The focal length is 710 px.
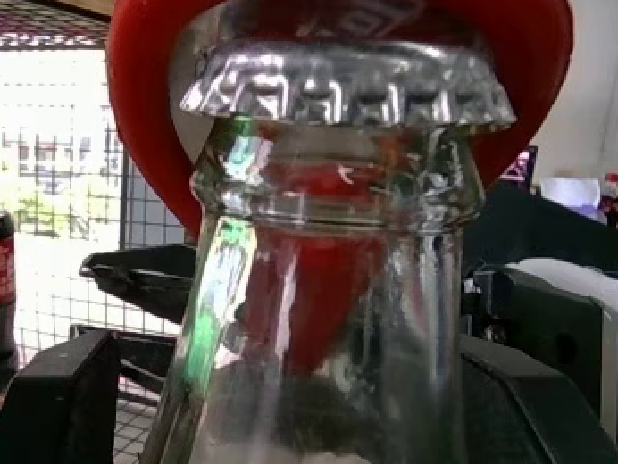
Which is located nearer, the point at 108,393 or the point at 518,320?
the point at 108,393

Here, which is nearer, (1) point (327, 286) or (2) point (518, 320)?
(1) point (327, 286)

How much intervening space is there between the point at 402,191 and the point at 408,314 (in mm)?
14

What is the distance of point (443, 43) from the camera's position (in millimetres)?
73

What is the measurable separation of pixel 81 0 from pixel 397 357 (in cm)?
22.8

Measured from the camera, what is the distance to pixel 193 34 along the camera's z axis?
0.074 metres

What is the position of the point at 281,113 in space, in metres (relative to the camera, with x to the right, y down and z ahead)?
(-0.003, -0.011, 0.069)

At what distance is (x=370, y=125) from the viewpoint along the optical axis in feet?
0.229

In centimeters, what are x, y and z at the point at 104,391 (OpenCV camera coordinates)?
(-2.6, 2.0, 8.6)

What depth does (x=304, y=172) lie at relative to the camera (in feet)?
0.239

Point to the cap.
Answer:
(349, 79)

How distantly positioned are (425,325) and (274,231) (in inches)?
0.79

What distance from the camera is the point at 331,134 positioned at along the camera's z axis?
71 millimetres

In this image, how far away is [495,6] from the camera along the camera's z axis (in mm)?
72

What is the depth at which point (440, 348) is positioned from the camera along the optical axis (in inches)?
3.18

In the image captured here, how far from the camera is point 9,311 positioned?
0.367 meters
